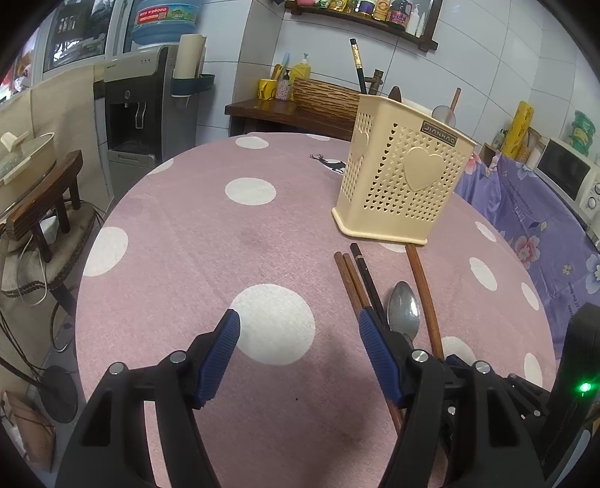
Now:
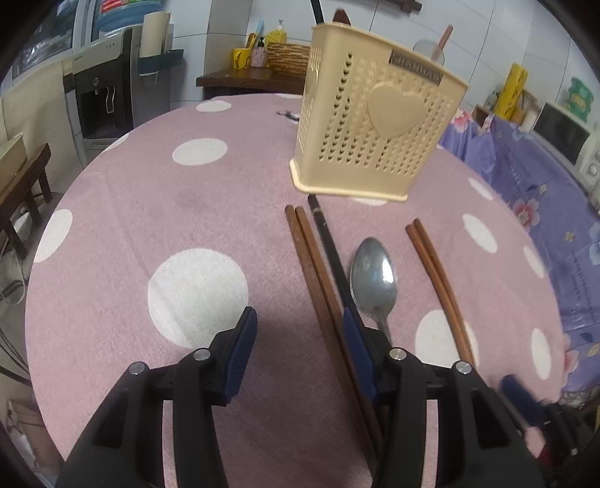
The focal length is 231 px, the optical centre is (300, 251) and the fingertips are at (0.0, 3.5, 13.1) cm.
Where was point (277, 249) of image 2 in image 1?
[333, 288]
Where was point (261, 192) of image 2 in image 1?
[313, 238]
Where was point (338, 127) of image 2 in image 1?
[381, 182]
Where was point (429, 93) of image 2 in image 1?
[447, 153]
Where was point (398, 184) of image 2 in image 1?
[421, 230]
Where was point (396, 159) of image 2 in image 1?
[420, 208]
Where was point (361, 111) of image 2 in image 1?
[398, 169]
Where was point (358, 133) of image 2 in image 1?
[394, 187]
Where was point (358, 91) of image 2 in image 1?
[398, 153]
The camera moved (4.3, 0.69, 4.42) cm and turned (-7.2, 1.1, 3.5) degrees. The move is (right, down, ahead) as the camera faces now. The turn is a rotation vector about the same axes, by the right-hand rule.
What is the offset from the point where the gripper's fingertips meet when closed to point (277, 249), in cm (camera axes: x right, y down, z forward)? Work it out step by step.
In image 1: (333, 288)
Lens distortion: small
With the camera's turn undone = (333, 288) rotated by (7.2, -1.1, -3.5) degrees = (329, 257)
Shift in x = 329 − 277 = 52 px
Pixels from centre = 329 − 300 = 29 px
Depth = (focal length × move right − pixels from centre × move ahead) / shift = (231 × 4.3 − 29 × 4.42) / 52 = (993.3 − 128.18) / 52 = 865.12 / 52 = 16.6 cm
Right of the camera = (x − centre x) × depth / focal length = (277 − 300) × 16.6 / 231 = -1.7 cm
Down from the camera = (y − centre y) × depth / focal length = (249 − 251) × 16.6 / 231 = -0.1 cm
From the fingertips = (right, down, depth) − fingertips = (-1.7, -0.1, 16.6) − (0.0, 3.5, 13.1) = (-1.7, -3.6, 3.5) cm
Between the fingers? no
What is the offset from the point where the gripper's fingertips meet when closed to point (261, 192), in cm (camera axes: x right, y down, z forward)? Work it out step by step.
In image 1: (313, 238)
Lens distortion: small
With the camera's turn undone = (313, 238) rotated by (7.2, -1.1, -3.5) degrees = (307, 208)
Shift in x = 307 − 261 = 46 px
Pixels from centre = 307 − 300 = 7 px
Depth = (focal length × move right − pixels from centre × move ahead) / shift = (231 × 4.3 − 7 × 4.42) / 46 = (993.3 − 30.94) / 46 = 962.36 / 46 = 20.9 cm
Right of the camera ≈ -3.6 cm
Down from the camera ≈ -5.6 cm
From the fingertips = (right, down, depth) − fingertips = (-3.6, -5.6, 20.9) − (0.0, 3.5, 13.1) = (-3.6, -9.1, 7.8) cm
Between the fingers? no
